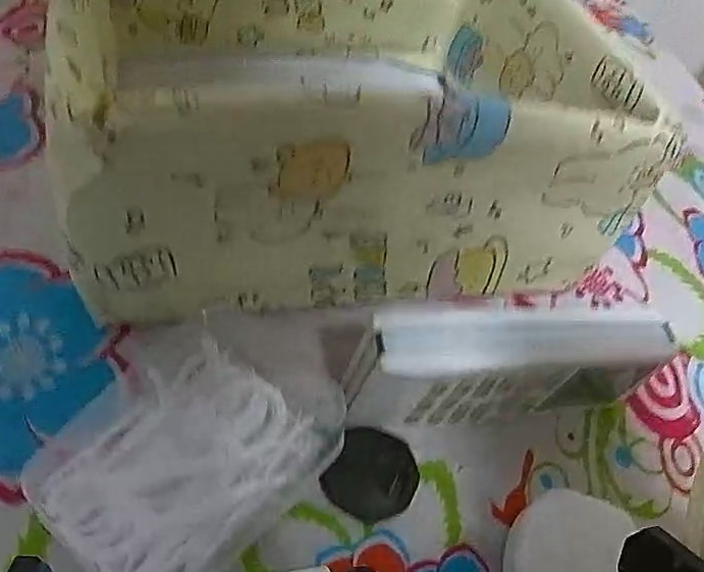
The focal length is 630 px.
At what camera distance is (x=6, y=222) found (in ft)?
0.723

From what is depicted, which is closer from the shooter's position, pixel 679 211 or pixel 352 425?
pixel 352 425

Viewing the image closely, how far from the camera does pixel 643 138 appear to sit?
0.182 metres

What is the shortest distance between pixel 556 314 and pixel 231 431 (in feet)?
0.368

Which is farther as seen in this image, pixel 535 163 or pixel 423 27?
pixel 423 27

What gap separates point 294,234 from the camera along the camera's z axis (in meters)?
0.181

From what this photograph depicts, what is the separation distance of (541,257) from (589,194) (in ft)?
0.116

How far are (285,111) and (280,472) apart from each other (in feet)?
0.319

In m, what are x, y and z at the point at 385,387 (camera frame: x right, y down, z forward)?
(0.010, 0.029, 0.182)

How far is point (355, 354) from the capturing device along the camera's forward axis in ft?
0.703

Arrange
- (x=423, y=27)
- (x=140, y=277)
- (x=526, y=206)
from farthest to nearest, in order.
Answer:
1. (x=423, y=27)
2. (x=526, y=206)
3. (x=140, y=277)

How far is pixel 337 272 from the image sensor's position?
0.205 metres

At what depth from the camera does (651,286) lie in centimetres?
29.0

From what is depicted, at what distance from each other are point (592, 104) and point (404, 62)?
121 mm

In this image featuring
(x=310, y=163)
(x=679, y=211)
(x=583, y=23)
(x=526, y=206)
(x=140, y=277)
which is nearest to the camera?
(x=310, y=163)

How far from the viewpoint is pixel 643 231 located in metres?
0.312

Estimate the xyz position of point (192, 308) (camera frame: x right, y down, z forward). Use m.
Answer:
(-0.052, 0.007, 0.201)

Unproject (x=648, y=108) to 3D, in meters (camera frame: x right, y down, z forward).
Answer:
(0.108, -0.066, 0.201)

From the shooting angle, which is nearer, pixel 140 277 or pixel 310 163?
pixel 310 163

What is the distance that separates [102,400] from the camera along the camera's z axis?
6.81 inches

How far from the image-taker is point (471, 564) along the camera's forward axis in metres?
0.189

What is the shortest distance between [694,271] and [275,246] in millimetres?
246

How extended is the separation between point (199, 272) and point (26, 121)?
0.470 feet
